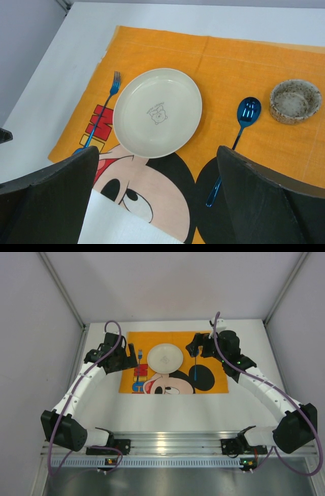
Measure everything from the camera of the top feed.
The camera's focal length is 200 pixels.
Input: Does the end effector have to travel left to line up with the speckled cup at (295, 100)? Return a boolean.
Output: false
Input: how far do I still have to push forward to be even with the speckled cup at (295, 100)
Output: Still 17.4 centimetres.
